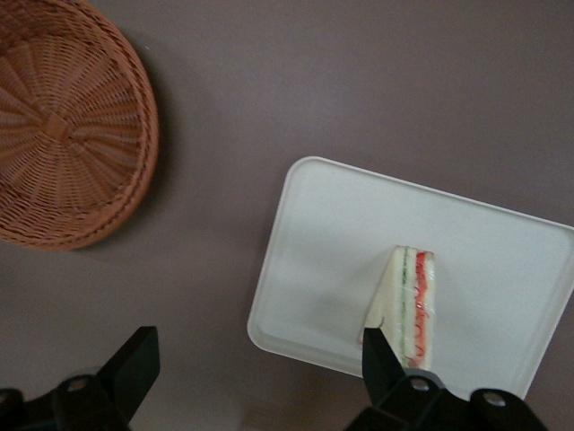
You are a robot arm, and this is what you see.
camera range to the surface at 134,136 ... 42.5cm.
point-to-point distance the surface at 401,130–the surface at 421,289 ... 19.1cm.
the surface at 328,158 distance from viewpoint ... 43.0cm.
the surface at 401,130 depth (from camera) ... 41.9cm.
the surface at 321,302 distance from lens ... 46.0cm.
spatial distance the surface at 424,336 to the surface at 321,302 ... 13.5cm.
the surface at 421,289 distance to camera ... 40.6cm.
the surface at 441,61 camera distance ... 40.3cm.
